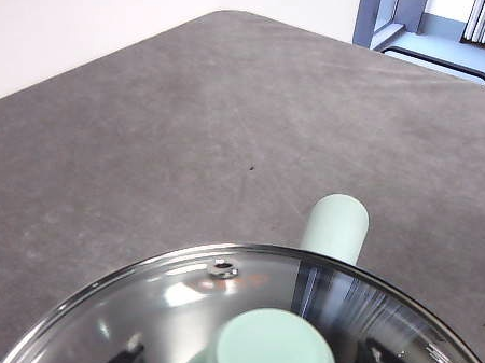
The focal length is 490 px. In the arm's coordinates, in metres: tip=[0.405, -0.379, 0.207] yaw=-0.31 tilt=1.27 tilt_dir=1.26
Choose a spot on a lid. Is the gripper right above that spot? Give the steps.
Lid: pixel (171, 298)
Where the gripper would land: (254, 338)
Offset right in the picture ≈ -0.031 m
Offset up in the picture ≈ 0.040 m
Picture right, in the arm's axes = (cos(yaw), sin(yaw)) = (cos(-0.31), sin(-0.31)) = (0.952, -0.305)
Picture up, in the arm's axes = (-sin(yaw), cos(yaw)) = (0.305, 0.952)
Move = offset right × picture right + offset up × picture up = -0.031 × (0.952, -0.305) + 0.040 × (0.305, 0.952) = (-0.017, 0.048) m
Goal = tip + move = (0.405, -0.379) + (-0.017, 0.048) = (0.388, -0.331) m
Distance to move = √((-0.017)² + 0.048²) = 0.051 m
Lined up (within 0.02 m)? 0.051 ≥ 0.02, so no
